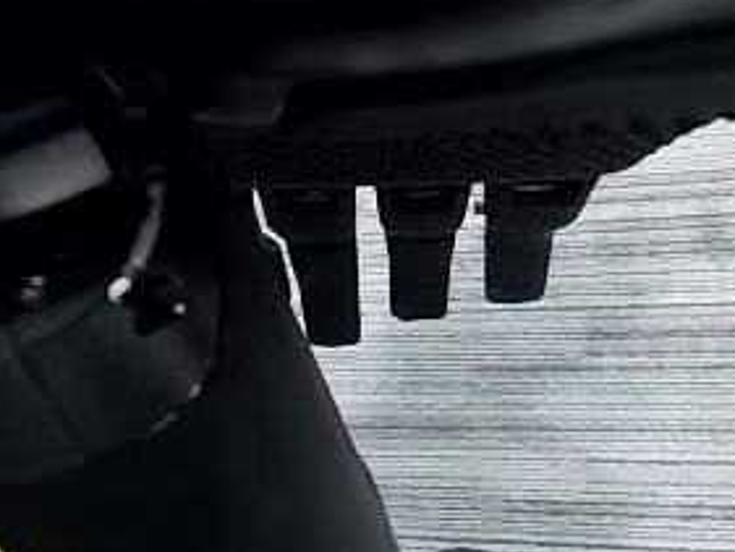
the point at column 1, row 432 distance from lens (centimetres):
6.1
closer to viewer the point at column 218, row 529 vs the point at column 401, row 446:
point at column 218, row 529
the point at column 90, row 173 distance from lens (centimetres):
6.1
the point at column 139, row 446 camera range (centimetres):
6.3
